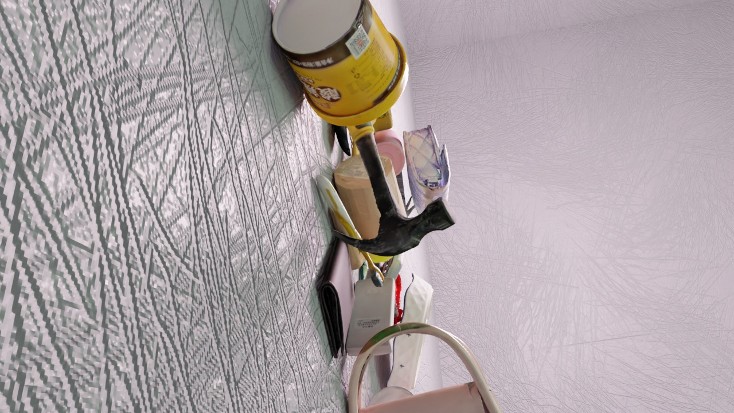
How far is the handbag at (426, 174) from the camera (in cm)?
100.4
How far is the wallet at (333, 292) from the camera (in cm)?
60.5
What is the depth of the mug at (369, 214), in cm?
69.5
